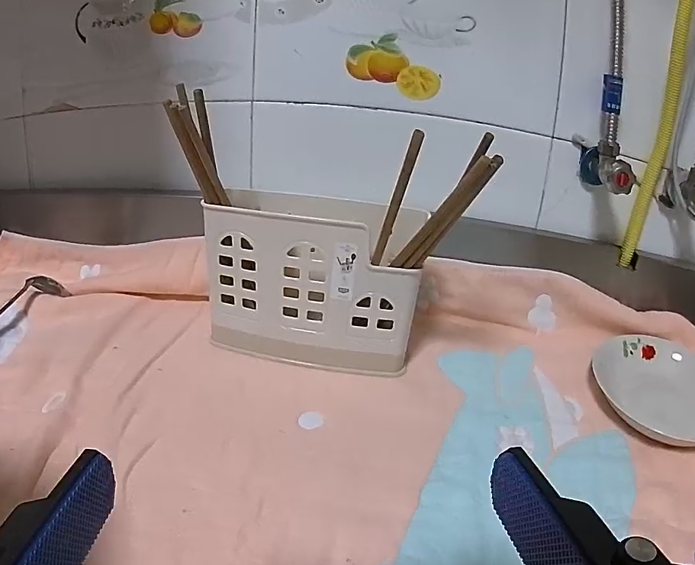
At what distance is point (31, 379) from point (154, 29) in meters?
0.397

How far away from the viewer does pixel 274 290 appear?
404 mm

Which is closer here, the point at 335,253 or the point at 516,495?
the point at 516,495

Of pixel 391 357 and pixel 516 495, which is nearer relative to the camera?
pixel 516 495

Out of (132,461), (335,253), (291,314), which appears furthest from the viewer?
(291,314)

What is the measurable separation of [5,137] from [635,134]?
2.628 feet

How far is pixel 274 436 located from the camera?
1.114ft

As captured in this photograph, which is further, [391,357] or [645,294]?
[645,294]

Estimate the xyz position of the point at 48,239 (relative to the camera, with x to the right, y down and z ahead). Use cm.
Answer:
(-39.6, -6.6, 53.6)

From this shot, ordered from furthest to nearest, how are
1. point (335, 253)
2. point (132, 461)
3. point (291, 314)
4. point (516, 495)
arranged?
1. point (291, 314)
2. point (335, 253)
3. point (132, 461)
4. point (516, 495)

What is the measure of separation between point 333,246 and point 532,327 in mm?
275

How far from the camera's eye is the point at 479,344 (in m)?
0.492

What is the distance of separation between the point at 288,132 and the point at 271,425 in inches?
12.16

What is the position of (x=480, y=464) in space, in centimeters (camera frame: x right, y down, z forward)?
(10.4, 13.6, 33.2)

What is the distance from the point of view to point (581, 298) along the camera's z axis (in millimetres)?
492

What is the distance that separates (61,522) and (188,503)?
22.7 centimetres

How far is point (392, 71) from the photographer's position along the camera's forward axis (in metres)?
0.455

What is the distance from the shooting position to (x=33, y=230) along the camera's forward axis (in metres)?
0.533

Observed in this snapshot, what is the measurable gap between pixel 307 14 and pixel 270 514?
0.460m

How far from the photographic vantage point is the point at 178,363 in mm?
406

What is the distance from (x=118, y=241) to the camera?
0.530m

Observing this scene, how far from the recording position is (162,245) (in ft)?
1.689

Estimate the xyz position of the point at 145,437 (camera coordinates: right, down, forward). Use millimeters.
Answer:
(-152, 116, 319)
